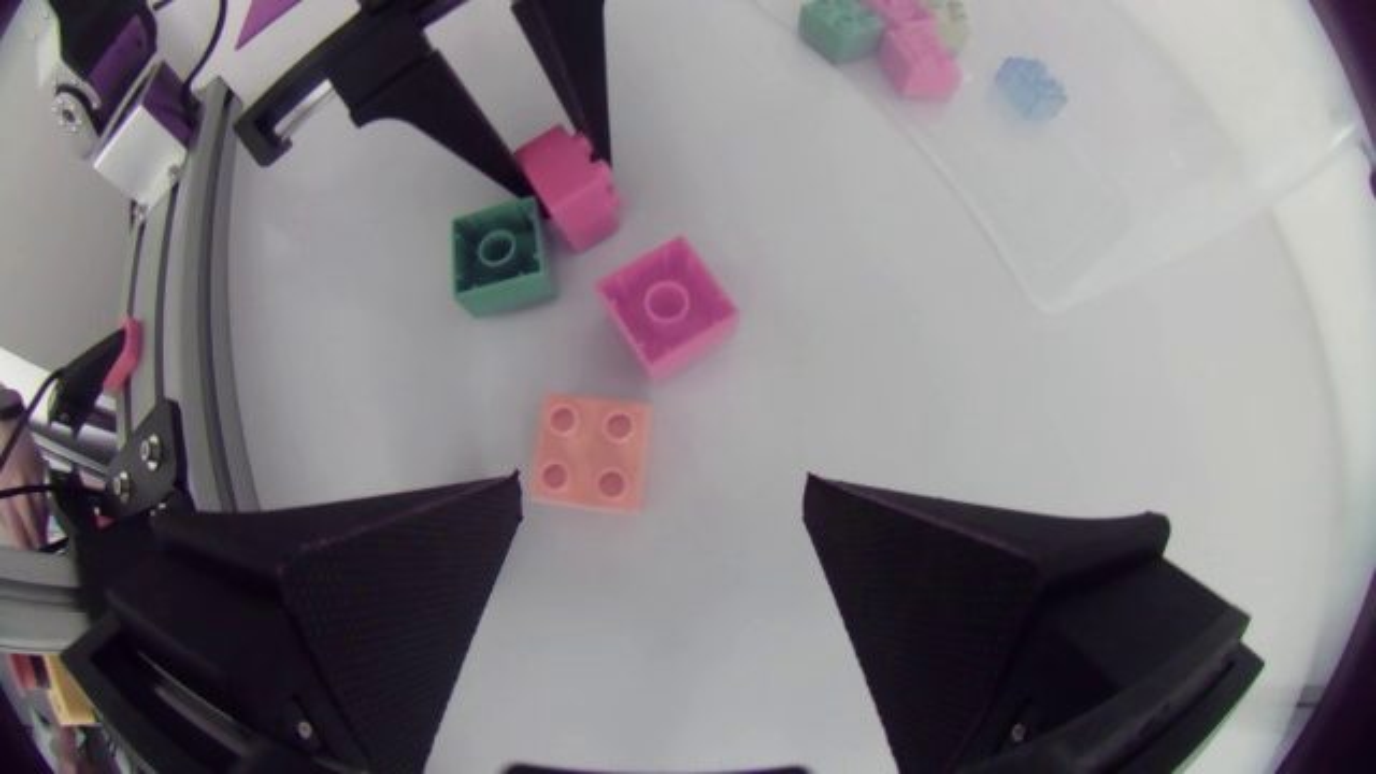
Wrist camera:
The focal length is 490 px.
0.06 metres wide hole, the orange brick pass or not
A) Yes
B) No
A
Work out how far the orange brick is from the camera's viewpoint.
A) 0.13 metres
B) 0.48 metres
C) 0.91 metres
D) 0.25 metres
A
